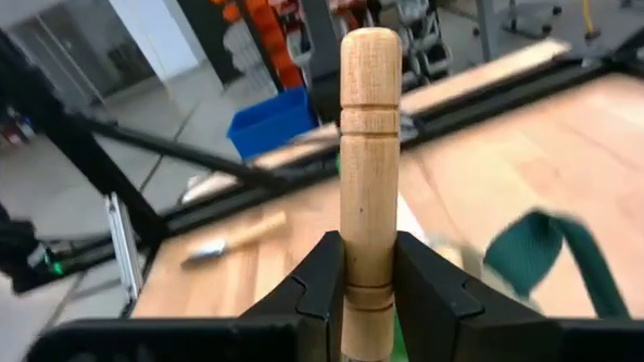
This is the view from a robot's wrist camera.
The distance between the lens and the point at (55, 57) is 4753 mm.
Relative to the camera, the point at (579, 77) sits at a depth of 474 mm.
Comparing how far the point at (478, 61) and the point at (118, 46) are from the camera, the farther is the point at (118, 46).
